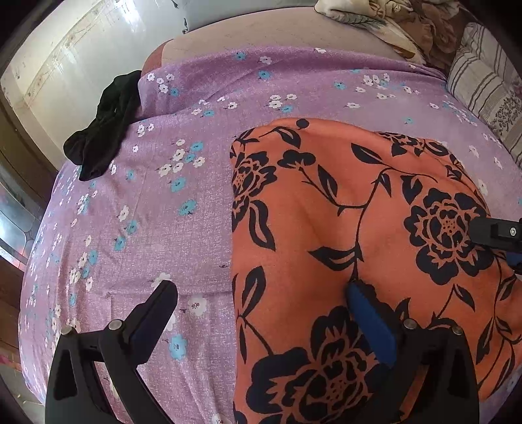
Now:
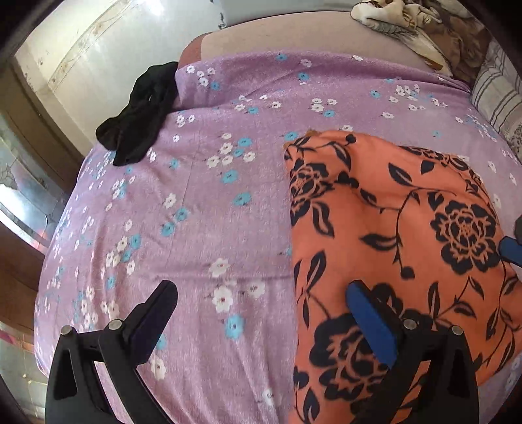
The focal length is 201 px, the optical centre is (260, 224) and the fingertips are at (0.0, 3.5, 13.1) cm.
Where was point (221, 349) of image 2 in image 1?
[167, 370]
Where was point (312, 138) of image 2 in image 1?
[256, 129]
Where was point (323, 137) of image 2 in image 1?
[271, 126]
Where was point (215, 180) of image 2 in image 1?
[165, 189]
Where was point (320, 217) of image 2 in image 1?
[257, 221]
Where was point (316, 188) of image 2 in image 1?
[255, 181]
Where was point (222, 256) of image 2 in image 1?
[166, 270]
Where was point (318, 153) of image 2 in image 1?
[261, 142]
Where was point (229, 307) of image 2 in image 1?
[172, 325]
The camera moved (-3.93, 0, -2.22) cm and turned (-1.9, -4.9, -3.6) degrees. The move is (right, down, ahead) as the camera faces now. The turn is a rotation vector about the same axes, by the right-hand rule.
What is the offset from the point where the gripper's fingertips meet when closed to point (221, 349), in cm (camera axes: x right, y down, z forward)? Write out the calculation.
Same point in image 1: (167, 370)
Lens distortion: too large to triangulate
Estimated depth ≈ 15.5 cm
Right of the camera ≈ -3.6 cm
Down from the camera ≈ 11.3 cm
Offset = (right, down, depth) - fingertips = (-3.6, 11.3, 15.5) - (0.0, 3.5, 13.1) = (-3.6, 7.8, 2.4) cm
Between the fingers? no
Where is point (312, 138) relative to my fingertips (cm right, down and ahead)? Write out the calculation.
Same point in image 1: (256, 129)
Lens distortion: too large to triangulate
Estimated depth ≈ 19.2 cm
Right of the camera ≈ 5.4 cm
Down from the camera ≈ -9.0 cm
Offset = (right, down, depth) - fingertips = (5.4, -9.0, 19.2) - (0.0, 3.5, 13.1) = (5.4, -12.5, 6.1) cm
Between the fingers? no
